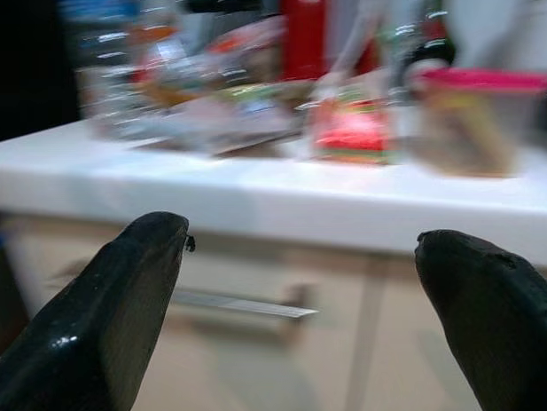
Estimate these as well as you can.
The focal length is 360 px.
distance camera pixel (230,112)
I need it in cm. 27.8 cm
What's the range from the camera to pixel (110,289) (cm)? 6.3 cm
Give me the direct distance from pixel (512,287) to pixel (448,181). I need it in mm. 199 mm
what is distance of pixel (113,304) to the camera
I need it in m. 0.062 m
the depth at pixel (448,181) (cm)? 24.8 cm
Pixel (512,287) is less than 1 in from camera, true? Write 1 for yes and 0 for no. 0
